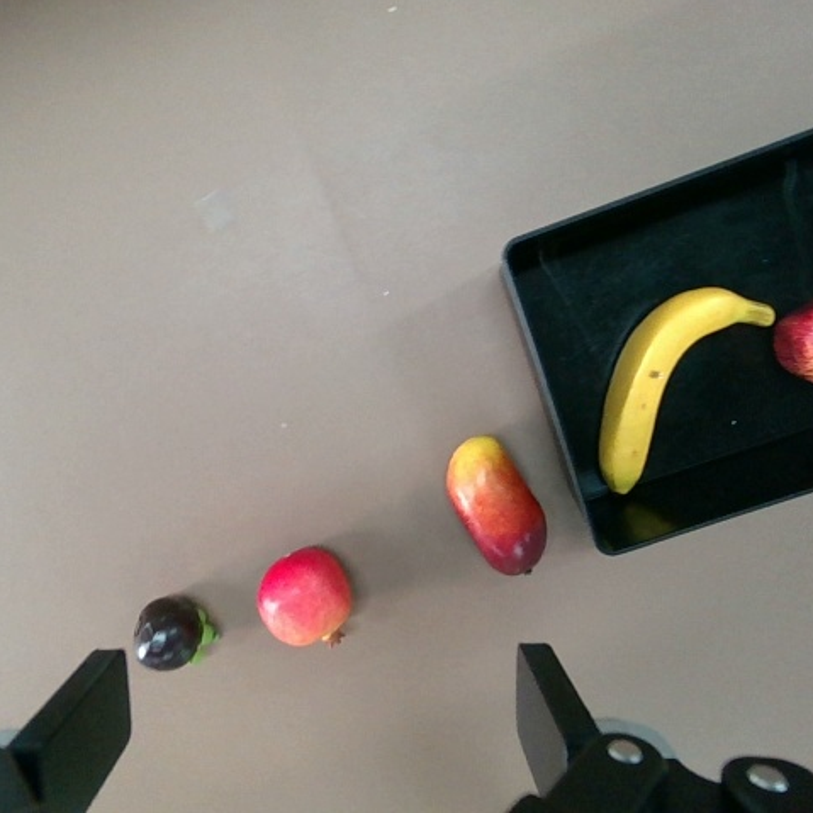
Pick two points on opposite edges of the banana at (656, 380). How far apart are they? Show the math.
Physical span ≈ 15.9 cm
Edges: (599, 448), (731, 293)
Span in pixels = √((731 - 599)² + (448 - 293)²) = 204 px
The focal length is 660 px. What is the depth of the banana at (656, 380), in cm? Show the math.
Distance = focal length · physical span / span in pixels = 660 · 15.9 / 204 = 51.4 cm
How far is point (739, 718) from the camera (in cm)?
59.9
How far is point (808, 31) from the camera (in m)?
0.507
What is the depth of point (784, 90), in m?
0.515
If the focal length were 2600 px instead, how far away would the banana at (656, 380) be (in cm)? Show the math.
Distance = focal length · physical span / span in pixels = 2600 · 15.9 / 204 = 202.6 cm
